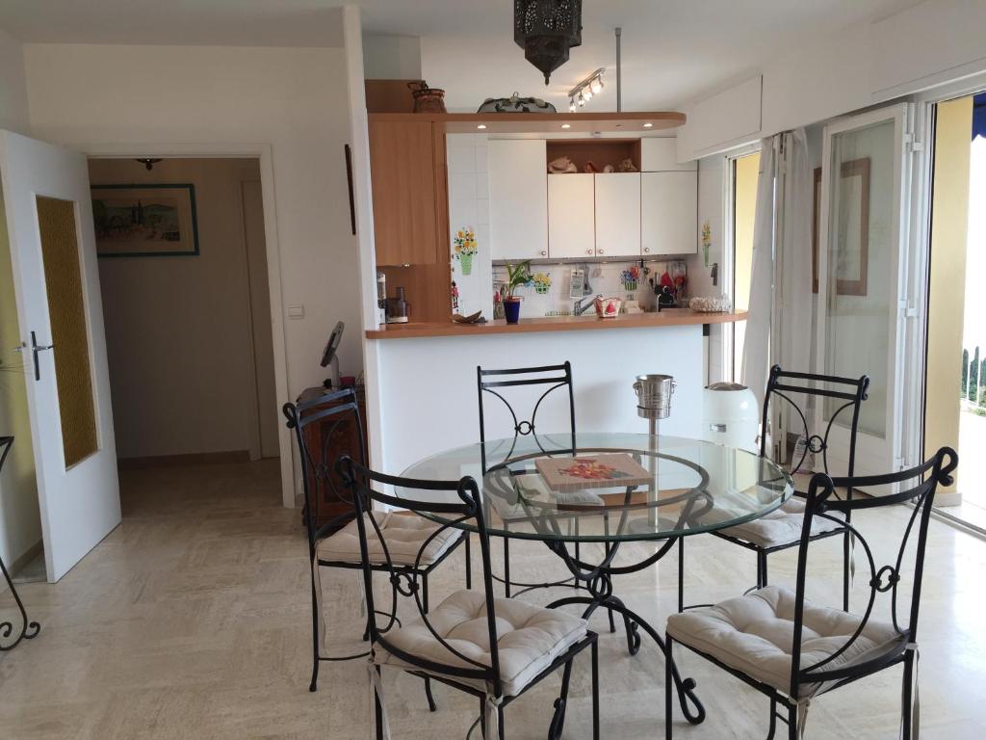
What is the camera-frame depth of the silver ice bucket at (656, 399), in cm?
372.1
